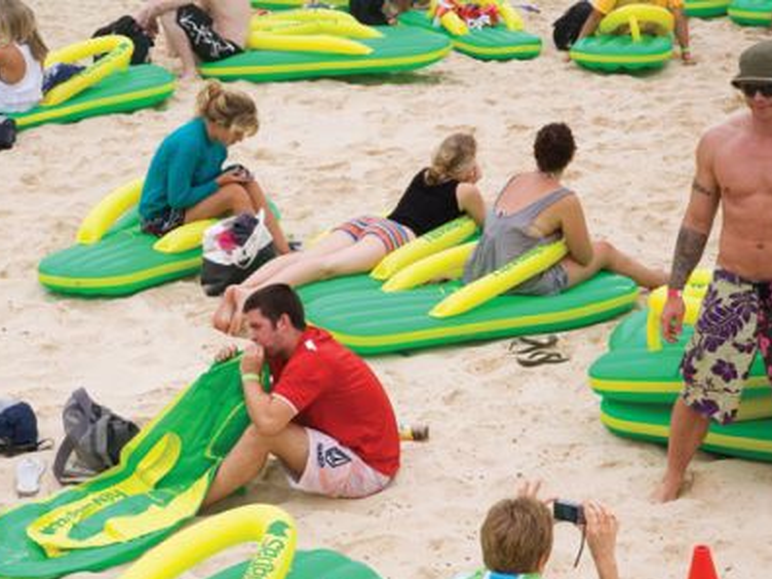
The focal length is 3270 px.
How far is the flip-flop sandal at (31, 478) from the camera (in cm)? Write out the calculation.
Endpoints: (30, 454), (30, 497)
Real size ≈ 17.6 cm
Size in pixels = 497 − 454 = 43 px
Depth = focal length × real size ÷ size in pixels = 3270 × 17.6 ÷ 43 = 1338.4 cm
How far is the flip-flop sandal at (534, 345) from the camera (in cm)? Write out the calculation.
Endpoints: (509, 346), (559, 339)
Real size ≈ 23.9 cm
Size in pixels = √((559 − 509)² + (346 − 339)²) = 50 px
Depth = focal length × real size ÷ size in pixels = 3270 × 23.9 ÷ 50 = 1563.1 cm
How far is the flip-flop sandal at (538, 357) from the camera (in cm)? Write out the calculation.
Endpoints: (516, 361), (564, 355)
Real size ≈ 22.8 cm
Size in pixels = √((564 − 516)² + (361 − 355)²) = 48 px
Depth = focal length × real size ÷ size in pixels = 3270 × 22.8 ÷ 48 = 1553.2 cm
